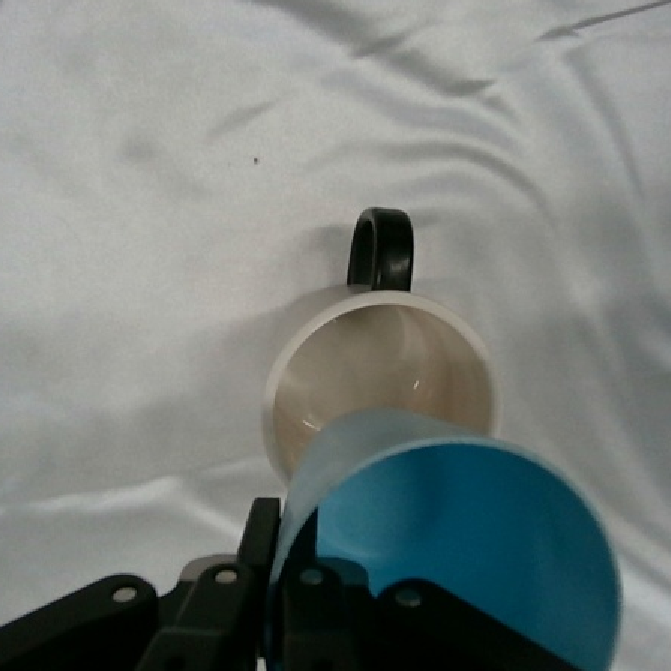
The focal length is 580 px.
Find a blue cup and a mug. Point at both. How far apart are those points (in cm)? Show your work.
Blue cup: at (466, 563), depth ≈ 18.0 cm
Mug: at (367, 368), depth ≈ 30.2 cm
Offset across the image ≈ 5.7 cm
Depth offset = 30.2 − 18.0 = 12.2 cm
Total distance = √(offset across the image² + depth offset²) = √(5.7² + 12.2²) = 13.5 cm
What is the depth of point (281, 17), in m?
0.273
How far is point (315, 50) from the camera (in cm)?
27.8
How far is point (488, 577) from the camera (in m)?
0.171
